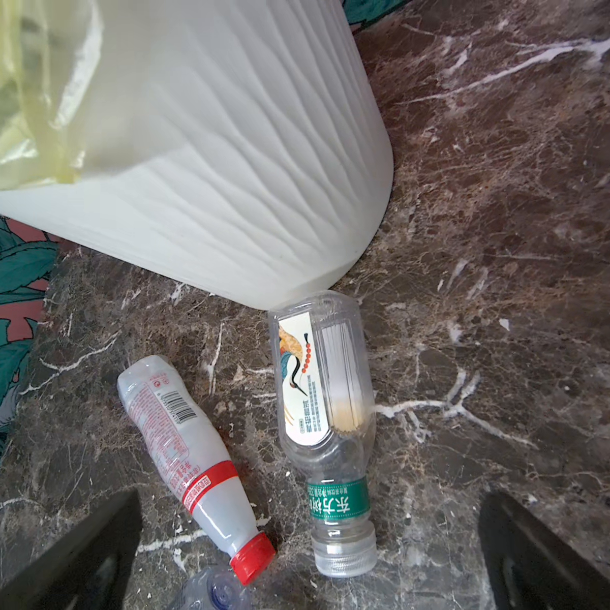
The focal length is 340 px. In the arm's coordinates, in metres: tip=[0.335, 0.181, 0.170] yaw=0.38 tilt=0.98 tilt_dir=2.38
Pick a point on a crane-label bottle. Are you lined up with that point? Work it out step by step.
Crane-label bottle: pixel (319, 402)
Going straight down, the gripper lands at: (441, 485)
Offset right in the picture ~ -0.051 m
Offset up in the picture ~ 0.044 m
Picture right, in the arm's axes = (cos(yaw), sin(yaw)) = (cos(0.38), sin(0.38)) = (0.929, 0.371)
Picture up, in the arm's axes = (-sin(yaw), cos(yaw)) = (-0.371, 0.929)
Move = offset right * picture right + offset up * picture up = -0.051 * (0.929, 0.371) + 0.044 * (-0.371, 0.929) = (-0.064, 0.022) m
New position = tip + move = (0.335, 0.181) + (-0.064, 0.022) = (0.271, 0.203) m
Length of the move = sqrt((-0.064)**2 + 0.022**2) = 0.068 m
Lined up (within 0.02 m)? 0.068 >= 0.02, so no
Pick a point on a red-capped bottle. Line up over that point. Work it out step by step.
Red-capped bottle: pixel (182, 449)
Going straight down, the gripper lands at: (441, 485)
Offset right in the picture ~ -0.186 m
Offset up in the picture ~ 0.022 m
Picture right, in the arm's axes = (cos(yaw), sin(yaw)) = (cos(0.38), sin(0.38)) = (0.929, 0.371)
Picture up, in the arm's axes = (-sin(yaw), cos(yaw)) = (-0.371, 0.929)
Move = offset right * picture right + offset up * picture up = -0.186 * (0.929, 0.371) + 0.022 * (-0.371, 0.929) = (-0.181, -0.049) m
New position = tip + move = (0.335, 0.181) + (-0.181, -0.049) = (0.154, 0.132) m
Length of the move = sqrt((-0.181)**2 + (-0.049)**2) = 0.188 m
Already lined up (within 0.02 m)? 0.188 >= 0.02, so no
